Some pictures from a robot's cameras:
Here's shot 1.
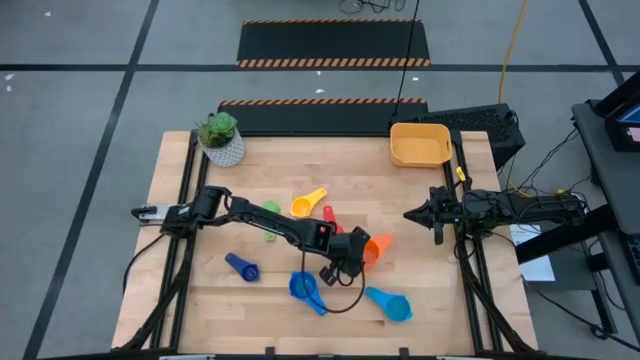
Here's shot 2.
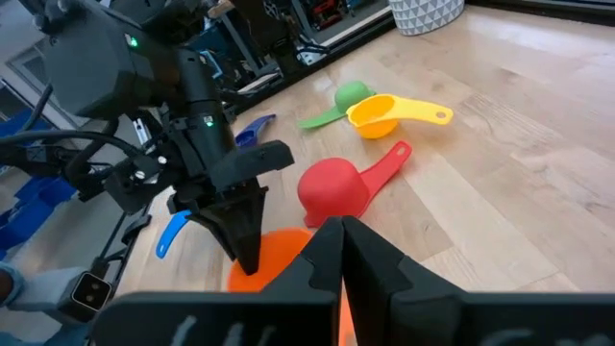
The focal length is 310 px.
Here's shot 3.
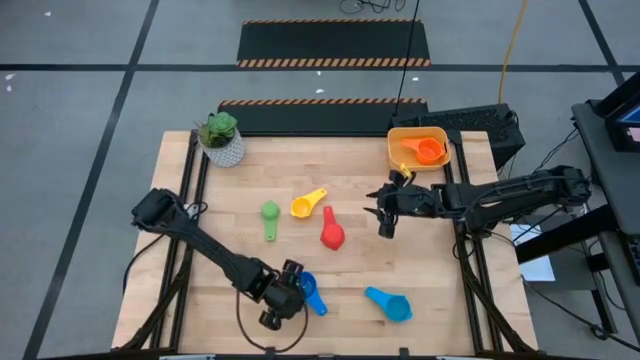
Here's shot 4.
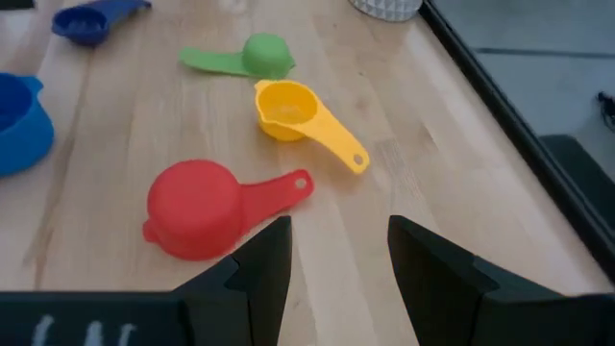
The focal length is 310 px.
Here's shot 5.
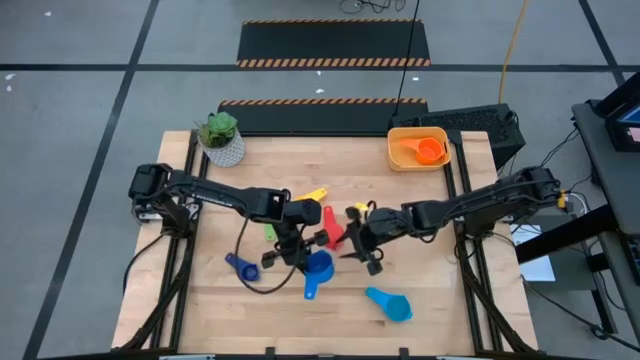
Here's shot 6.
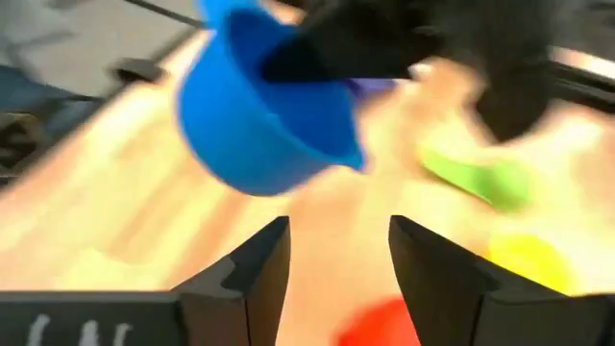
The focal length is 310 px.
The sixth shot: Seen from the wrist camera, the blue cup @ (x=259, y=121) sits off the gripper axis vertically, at 1.4 inches up.
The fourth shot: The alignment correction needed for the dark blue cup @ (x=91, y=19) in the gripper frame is 10.4 inches to the left and 3.9 inches up.
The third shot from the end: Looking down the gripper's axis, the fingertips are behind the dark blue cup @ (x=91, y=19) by 11.9 inches.
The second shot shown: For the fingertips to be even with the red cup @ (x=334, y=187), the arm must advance 7.6 inches.
